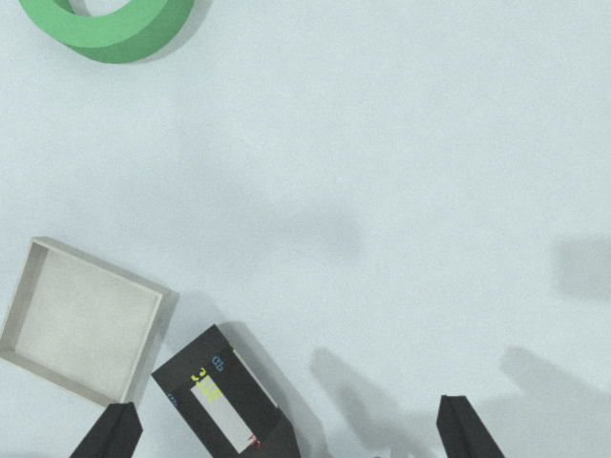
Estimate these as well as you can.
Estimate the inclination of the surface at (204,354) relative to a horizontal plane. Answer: 48°.
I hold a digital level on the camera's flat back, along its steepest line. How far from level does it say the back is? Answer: 7°.
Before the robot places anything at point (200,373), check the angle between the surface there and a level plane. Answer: 28°.
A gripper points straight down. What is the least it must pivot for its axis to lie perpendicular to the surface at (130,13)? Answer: 0°.
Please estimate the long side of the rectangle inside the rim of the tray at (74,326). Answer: 9 centimeters.
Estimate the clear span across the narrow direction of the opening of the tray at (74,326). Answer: 8 centimeters.
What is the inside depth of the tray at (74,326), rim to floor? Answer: 1 centimeter.
